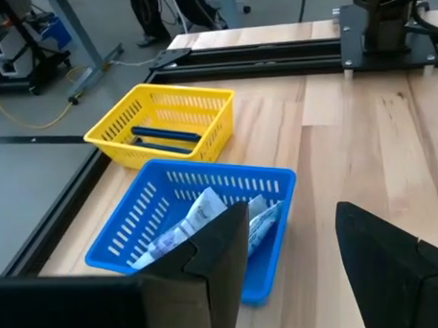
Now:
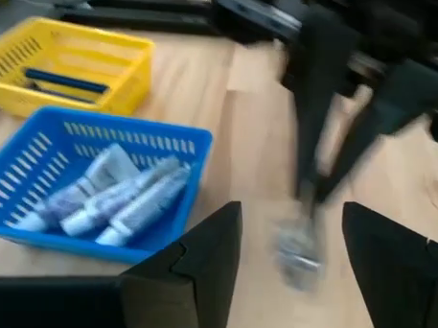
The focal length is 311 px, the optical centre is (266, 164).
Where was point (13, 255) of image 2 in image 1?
hidden
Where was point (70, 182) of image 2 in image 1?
[174, 224]
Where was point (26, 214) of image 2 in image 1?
[141, 254]
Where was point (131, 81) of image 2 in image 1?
[216, 127]
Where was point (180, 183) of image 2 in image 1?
[269, 221]
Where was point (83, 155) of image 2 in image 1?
[181, 199]
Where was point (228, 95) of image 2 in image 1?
[304, 130]
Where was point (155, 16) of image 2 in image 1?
[231, 65]
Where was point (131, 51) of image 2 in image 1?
[215, 101]
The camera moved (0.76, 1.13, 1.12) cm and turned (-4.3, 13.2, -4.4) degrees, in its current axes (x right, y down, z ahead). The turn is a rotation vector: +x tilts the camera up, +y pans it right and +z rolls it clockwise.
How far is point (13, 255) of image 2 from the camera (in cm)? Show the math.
Match in image 1: hidden, so can't triangulate
Depth: about 24.0 cm
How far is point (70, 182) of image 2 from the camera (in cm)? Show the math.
Match in image 1: (174, 224)
Lens distortion: small
With the camera's turn undone = (174, 224) rotated by (4.3, -13.2, 4.4) degrees = (86, 194)
Disparity in x = 86 - 70 = 16 px
Pixels from centre = 86 - 266 = -180 px
Depth = (focal length * move right - pixels from centre * move ahead) / disparity = (311 * 0.76 - (-180) * 1.12) / 16 = (236.36 - (-201.6)) / 16 = 437.96 / 16 = 27.4 cm
